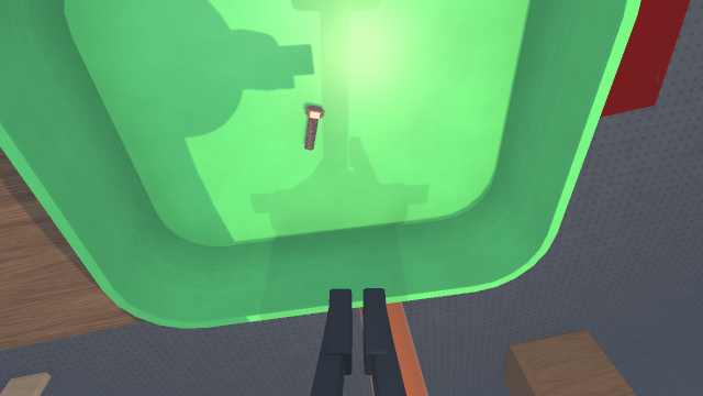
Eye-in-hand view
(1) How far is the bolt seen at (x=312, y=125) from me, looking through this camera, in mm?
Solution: 262 millimeters.
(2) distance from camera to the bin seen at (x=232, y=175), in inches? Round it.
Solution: The camera is 11 inches from the bin seen at (x=232, y=175).
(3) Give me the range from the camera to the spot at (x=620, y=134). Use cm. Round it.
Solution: About 112 centimeters from the camera.
